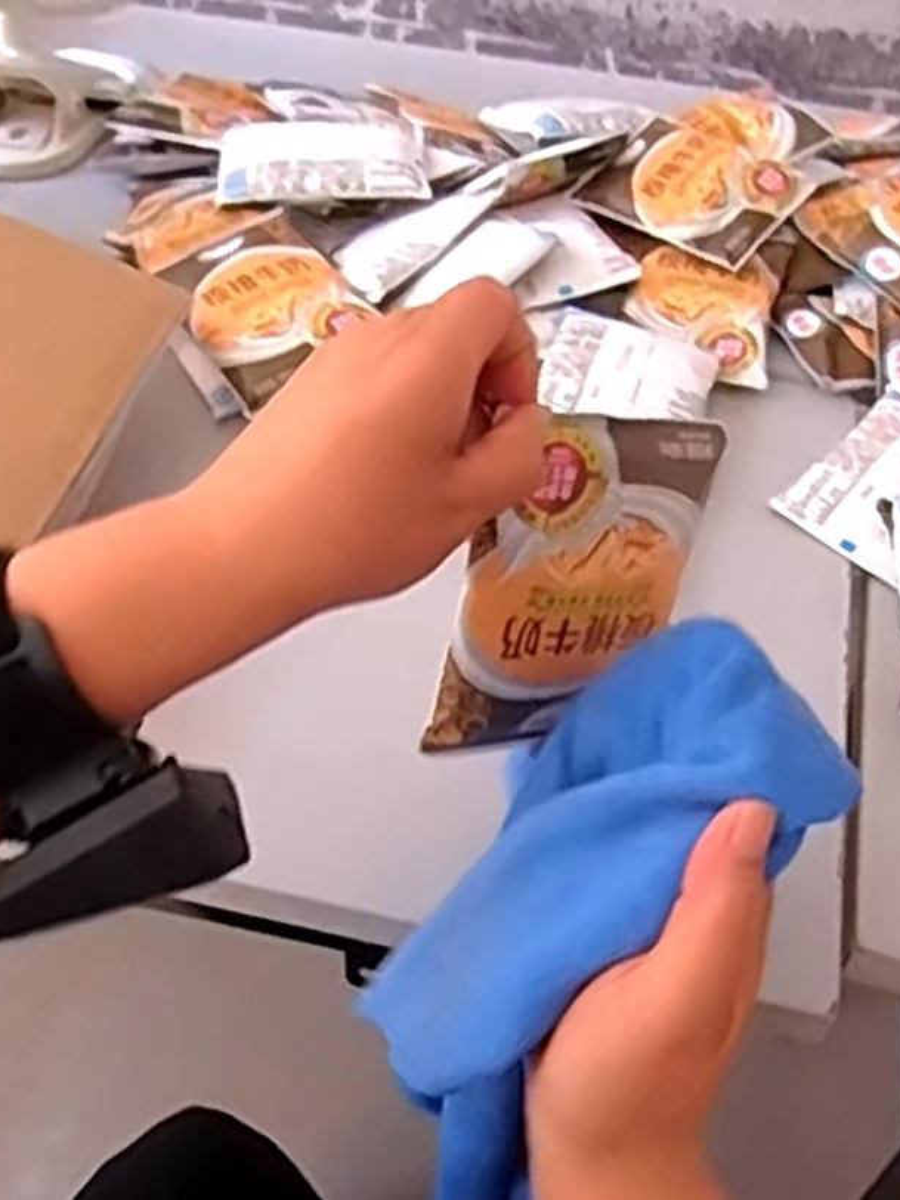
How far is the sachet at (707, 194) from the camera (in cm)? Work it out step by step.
Edges: (575, 197), (841, 171)
Real size ≈ 17.5 cm
Size in pixels = sqrt((841 - 575)^2 + (197 - 171)^2) = 267 px
Focal length ≈ 1130 px
Depth = focal length * real size / size in pixels = 1130 * 17.5 / 267 = 74.1 cm
